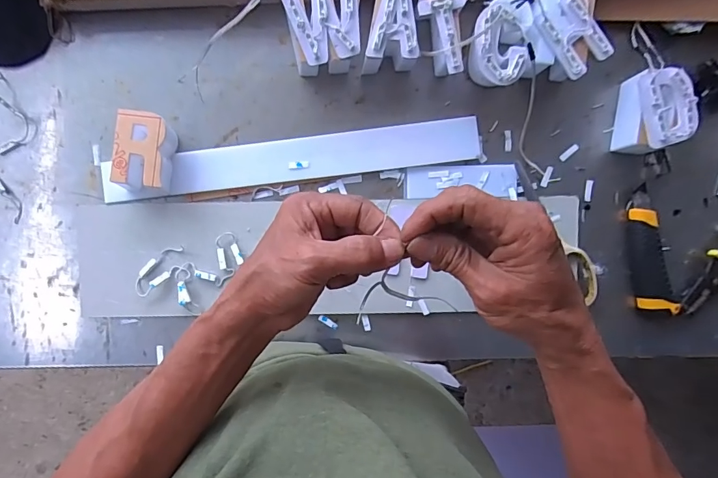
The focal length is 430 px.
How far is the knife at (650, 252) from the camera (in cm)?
51.4
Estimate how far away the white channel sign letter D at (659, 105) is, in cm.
48.9
